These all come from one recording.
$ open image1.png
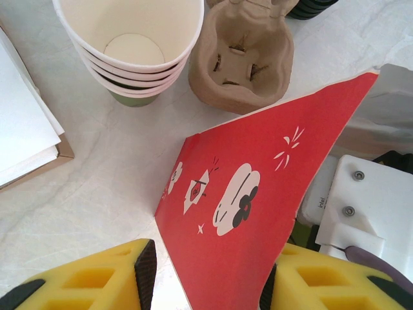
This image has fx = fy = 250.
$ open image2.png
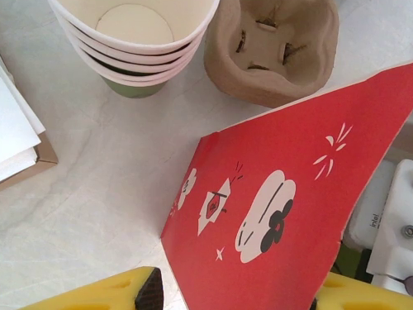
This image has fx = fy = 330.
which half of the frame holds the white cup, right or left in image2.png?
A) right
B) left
B
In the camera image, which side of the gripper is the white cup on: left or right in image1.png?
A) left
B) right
A
